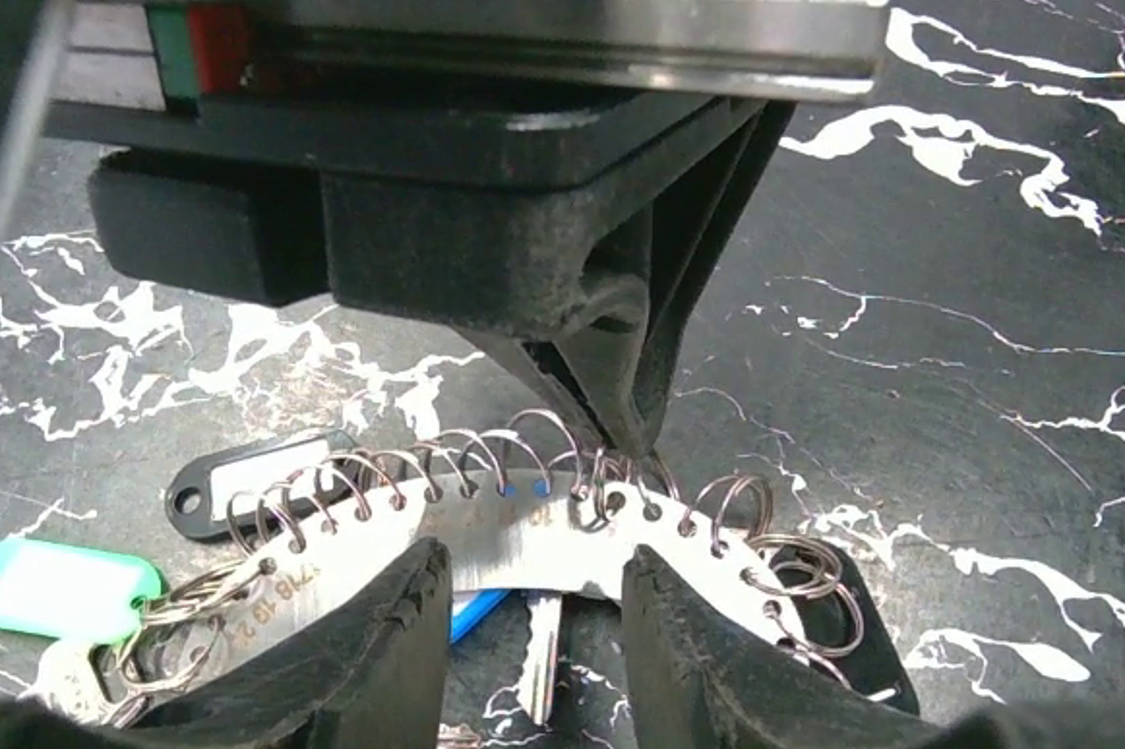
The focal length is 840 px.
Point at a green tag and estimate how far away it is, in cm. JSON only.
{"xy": [45, 589], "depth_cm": 19.3}
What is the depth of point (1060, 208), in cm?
22.6
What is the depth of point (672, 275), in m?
0.14
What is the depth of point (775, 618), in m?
0.17
